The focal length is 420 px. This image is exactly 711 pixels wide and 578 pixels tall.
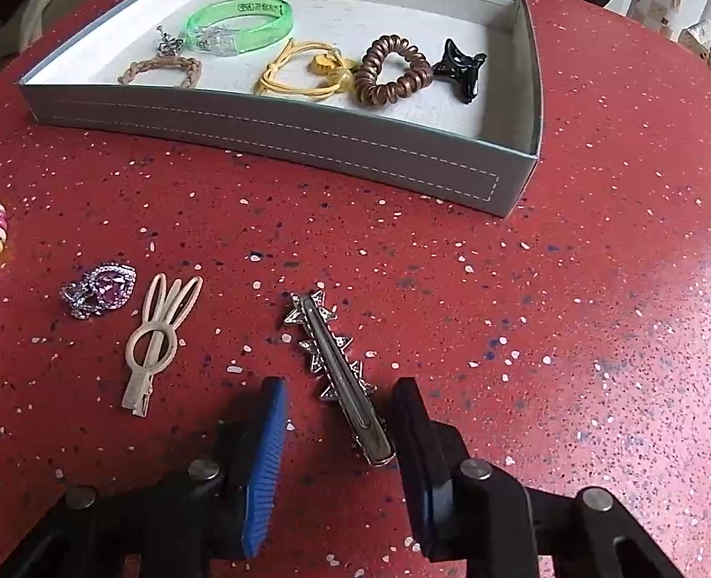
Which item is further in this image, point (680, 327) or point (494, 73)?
point (494, 73)

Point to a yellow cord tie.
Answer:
(294, 79)

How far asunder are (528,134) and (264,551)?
186mm

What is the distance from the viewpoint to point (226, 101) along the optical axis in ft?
0.507

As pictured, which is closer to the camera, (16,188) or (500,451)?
(500,451)

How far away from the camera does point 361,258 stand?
6.20 inches

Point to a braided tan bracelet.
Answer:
[159, 68]

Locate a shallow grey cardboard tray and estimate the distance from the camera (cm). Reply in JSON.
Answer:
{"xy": [280, 142], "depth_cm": 17.0}

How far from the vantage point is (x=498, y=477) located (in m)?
0.075

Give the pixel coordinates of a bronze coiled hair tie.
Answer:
(392, 72)

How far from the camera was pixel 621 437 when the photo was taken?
12.4cm

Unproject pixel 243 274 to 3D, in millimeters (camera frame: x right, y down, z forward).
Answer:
(-42, -6, 152)

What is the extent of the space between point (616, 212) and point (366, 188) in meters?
0.127

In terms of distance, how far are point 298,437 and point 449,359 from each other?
0.185ft

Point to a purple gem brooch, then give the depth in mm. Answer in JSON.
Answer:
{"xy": [101, 289], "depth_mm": 133}

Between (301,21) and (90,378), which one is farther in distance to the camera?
(301,21)

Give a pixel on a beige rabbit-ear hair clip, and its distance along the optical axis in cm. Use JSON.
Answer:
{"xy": [159, 332], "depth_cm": 13.4}

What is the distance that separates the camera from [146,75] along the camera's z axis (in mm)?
216

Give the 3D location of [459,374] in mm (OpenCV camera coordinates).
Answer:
(35, 29, 136)

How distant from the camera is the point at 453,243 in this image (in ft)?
0.533

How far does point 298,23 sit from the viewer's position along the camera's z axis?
9.84 inches

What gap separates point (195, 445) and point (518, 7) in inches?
13.28

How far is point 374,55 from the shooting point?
0.196 meters
